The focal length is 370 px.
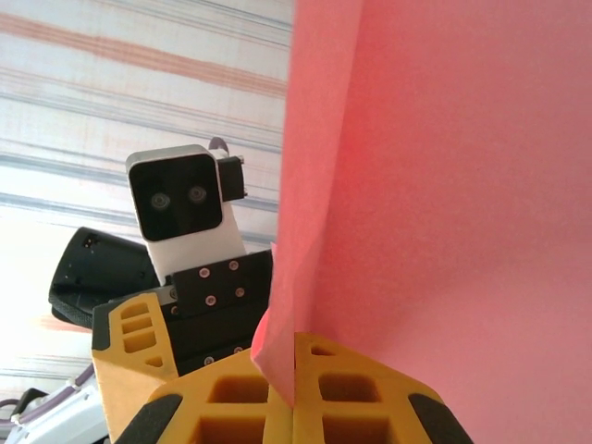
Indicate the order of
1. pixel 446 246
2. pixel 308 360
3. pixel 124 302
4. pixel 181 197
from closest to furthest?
1. pixel 308 360
2. pixel 446 246
3. pixel 124 302
4. pixel 181 197

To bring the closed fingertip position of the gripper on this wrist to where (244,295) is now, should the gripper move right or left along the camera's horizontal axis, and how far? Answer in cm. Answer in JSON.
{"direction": "left", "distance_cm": 2.7}

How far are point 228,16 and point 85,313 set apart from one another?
58.9 cm

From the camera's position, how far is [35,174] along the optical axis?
638mm

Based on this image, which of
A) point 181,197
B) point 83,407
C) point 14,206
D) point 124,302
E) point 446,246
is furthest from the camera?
point 14,206

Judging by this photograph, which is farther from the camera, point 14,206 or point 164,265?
point 14,206

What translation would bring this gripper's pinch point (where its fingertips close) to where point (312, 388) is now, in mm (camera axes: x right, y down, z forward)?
(3, -3, -29)

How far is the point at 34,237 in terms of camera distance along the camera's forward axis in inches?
25.86

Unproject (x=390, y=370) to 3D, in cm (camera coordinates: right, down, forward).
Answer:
(1.9, 3.0, 7.1)

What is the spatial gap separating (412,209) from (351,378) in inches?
2.84

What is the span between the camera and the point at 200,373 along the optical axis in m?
0.071

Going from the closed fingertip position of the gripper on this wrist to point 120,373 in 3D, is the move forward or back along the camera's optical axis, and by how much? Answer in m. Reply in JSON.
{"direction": "forward", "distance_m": 0.022}

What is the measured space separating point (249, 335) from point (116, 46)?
631mm

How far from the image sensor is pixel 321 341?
0.085 metres

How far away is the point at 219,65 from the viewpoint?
0.660 meters

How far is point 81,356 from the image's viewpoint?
711mm

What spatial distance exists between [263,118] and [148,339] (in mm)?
605

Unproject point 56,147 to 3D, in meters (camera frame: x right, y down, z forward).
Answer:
(-0.418, -0.128, 0.637)

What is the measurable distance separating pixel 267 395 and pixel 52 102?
0.727m

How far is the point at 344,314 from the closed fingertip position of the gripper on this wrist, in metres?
0.039

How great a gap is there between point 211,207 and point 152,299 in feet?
0.180

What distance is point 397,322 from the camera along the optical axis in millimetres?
132

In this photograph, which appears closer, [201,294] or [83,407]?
[201,294]

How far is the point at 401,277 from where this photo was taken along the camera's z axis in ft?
0.427

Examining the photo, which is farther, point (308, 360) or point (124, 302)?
point (124, 302)

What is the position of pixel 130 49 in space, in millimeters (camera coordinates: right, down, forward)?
(-284, -297, 630)

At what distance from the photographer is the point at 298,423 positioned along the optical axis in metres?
0.056
